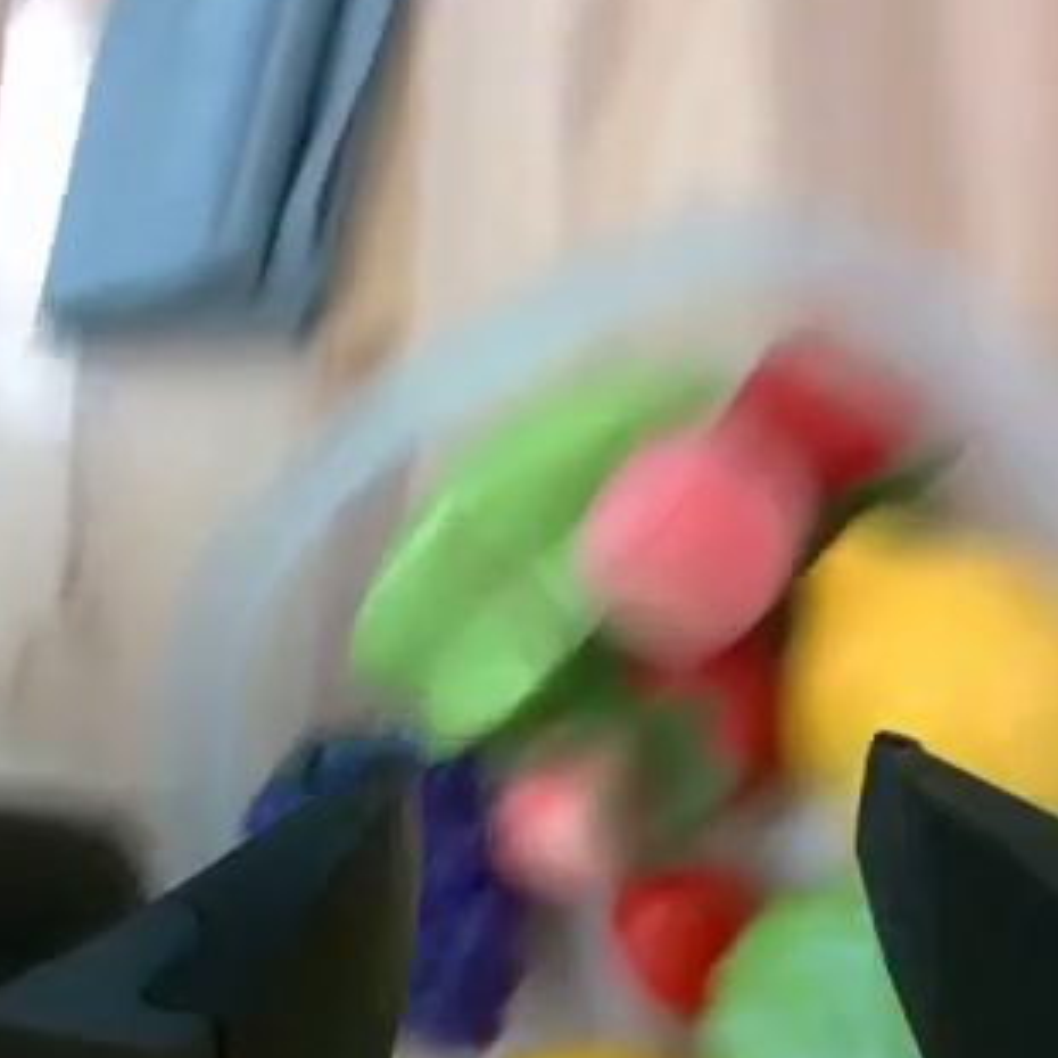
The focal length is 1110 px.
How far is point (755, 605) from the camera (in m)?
0.159
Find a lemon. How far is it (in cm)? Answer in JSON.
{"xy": [953, 653], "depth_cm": 14.3}
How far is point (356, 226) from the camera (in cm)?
28.3
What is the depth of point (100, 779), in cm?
30.8
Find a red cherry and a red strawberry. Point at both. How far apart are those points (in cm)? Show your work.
Red cherry: pixel (680, 912), depth ≈ 17.5 cm
Red strawberry: pixel (827, 401), depth ≈ 16.8 cm
Offset in the image plane ≈ 8.2 cm
Depth offset = 17.5 - 16.8 = 0.7 cm
Straight-line distance = sqrt(offset in the image plane^2 + depth offset^2) = sqrt(8.2^2 + 0.7^2) = 8.2 cm
